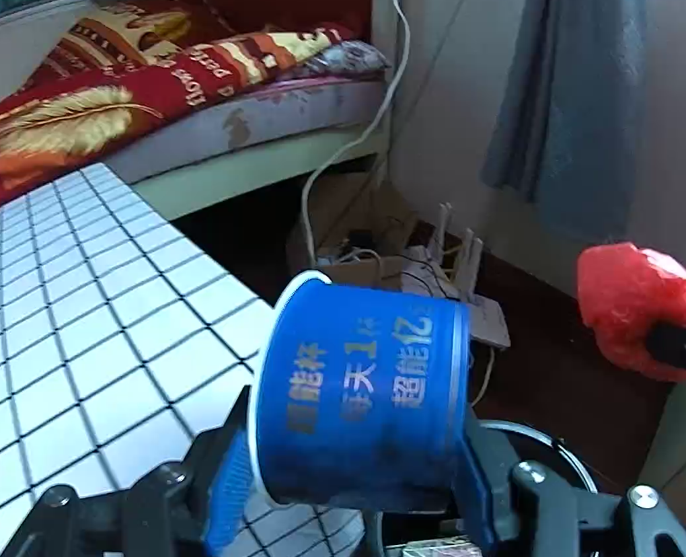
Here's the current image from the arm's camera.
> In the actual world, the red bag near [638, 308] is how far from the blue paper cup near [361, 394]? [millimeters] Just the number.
141
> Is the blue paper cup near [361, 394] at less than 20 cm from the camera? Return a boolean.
true
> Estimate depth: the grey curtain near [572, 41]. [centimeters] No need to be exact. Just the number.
49
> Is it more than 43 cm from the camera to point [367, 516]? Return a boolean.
false
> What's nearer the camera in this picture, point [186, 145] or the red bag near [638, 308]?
red bag near [638, 308]
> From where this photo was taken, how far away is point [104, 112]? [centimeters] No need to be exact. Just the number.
53
